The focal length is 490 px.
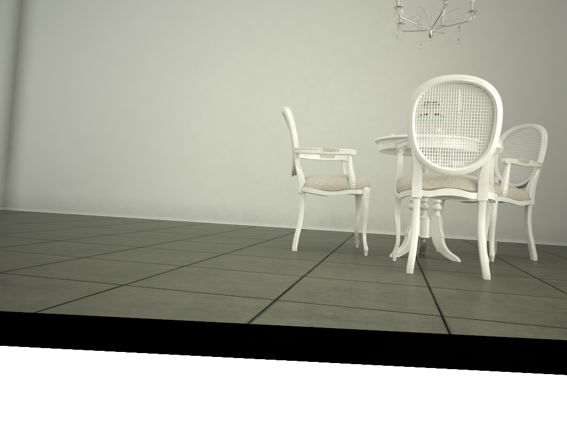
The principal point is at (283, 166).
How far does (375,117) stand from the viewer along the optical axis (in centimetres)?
590

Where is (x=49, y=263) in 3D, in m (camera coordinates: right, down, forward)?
(-1.14, 0.47, 2.38)

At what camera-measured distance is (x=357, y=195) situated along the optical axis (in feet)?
12.8

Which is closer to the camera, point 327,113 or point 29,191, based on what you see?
point 327,113

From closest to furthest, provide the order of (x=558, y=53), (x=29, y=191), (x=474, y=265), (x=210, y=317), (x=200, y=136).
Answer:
(x=210, y=317) → (x=474, y=265) → (x=558, y=53) → (x=200, y=136) → (x=29, y=191)

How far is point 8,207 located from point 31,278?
572 centimetres

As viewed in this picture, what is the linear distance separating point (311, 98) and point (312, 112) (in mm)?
175

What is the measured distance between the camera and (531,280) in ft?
8.58

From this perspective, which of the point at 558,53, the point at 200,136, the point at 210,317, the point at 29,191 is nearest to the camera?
the point at 210,317

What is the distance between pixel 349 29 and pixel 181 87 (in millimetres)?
2301

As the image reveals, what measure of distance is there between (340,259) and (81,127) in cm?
497

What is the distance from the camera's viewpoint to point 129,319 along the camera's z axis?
1.81 meters

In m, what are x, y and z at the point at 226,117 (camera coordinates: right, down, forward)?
(-0.73, -0.64, 6.31)

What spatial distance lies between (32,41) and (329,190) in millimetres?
5693

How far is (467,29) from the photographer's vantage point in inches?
226

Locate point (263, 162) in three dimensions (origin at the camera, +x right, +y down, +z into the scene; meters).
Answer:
(-0.25, -0.05, 6.16)

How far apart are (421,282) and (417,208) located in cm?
48

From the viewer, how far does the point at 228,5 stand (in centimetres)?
642

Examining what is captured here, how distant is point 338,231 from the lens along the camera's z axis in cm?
587

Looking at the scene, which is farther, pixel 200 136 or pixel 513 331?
pixel 200 136

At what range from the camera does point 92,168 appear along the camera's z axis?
263 inches

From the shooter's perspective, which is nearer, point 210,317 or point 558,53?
point 210,317

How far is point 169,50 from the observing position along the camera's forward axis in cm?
655
